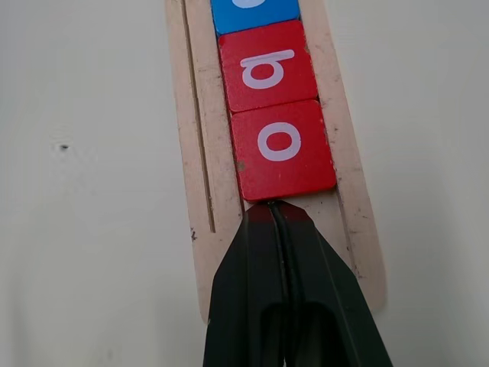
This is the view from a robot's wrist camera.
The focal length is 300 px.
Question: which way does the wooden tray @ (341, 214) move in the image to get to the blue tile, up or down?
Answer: up

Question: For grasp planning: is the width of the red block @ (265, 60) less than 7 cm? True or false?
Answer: true

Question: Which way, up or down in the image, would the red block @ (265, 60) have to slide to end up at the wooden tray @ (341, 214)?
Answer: down

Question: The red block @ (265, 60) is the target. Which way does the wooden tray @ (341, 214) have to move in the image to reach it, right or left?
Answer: left

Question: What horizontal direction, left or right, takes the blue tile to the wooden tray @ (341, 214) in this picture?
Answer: right

